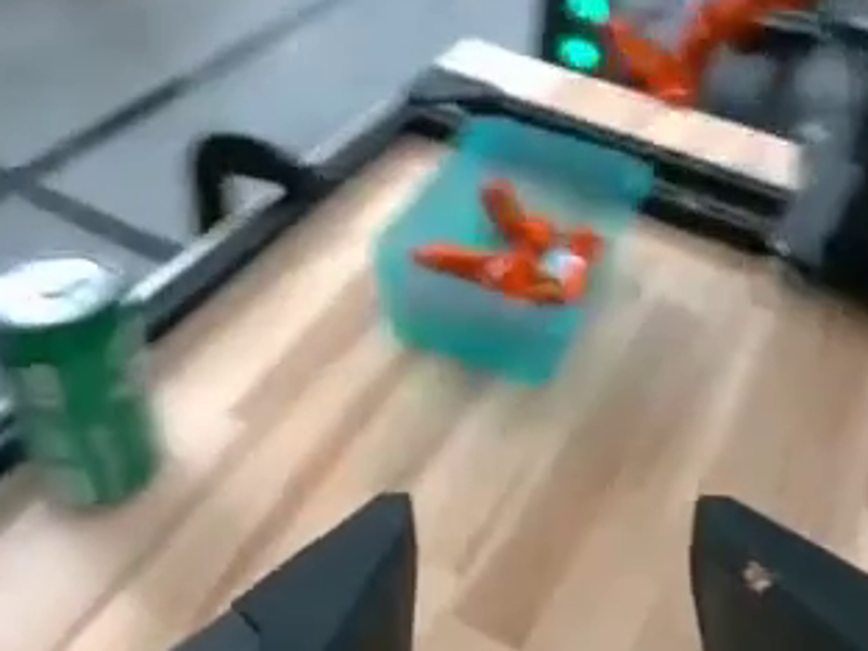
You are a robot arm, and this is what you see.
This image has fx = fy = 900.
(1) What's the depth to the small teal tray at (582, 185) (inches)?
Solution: 25.4 inches, roughly.
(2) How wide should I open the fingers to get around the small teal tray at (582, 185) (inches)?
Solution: About 5.7 inches, judging by the image.
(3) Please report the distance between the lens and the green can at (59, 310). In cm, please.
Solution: Roughly 37.4 centimetres.
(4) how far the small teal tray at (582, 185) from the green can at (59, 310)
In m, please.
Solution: ~0.384 metres
